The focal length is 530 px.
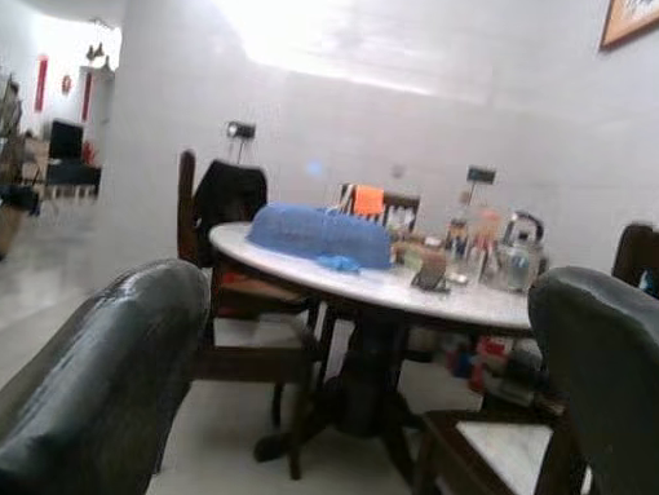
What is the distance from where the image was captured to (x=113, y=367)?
65mm

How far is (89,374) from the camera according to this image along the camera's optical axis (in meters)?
0.063

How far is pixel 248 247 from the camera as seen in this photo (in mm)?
1369

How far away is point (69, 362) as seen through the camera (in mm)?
63

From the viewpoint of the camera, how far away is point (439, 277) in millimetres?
1252

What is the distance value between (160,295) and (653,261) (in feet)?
2.748

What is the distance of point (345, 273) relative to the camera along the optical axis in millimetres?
1270

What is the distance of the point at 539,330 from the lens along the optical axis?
10.2cm

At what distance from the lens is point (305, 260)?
4.384 ft

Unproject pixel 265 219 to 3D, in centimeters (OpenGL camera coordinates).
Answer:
(-17.5, 7.8, -142.6)

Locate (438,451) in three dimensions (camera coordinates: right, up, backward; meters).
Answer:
(0.218, -0.407, -1.041)

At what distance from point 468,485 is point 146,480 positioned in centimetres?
100.1

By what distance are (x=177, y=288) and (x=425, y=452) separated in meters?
1.111

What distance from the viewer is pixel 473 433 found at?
1.071 metres

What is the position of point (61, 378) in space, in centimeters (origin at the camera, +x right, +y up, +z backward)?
(-3.2, -1.5, -6.1)
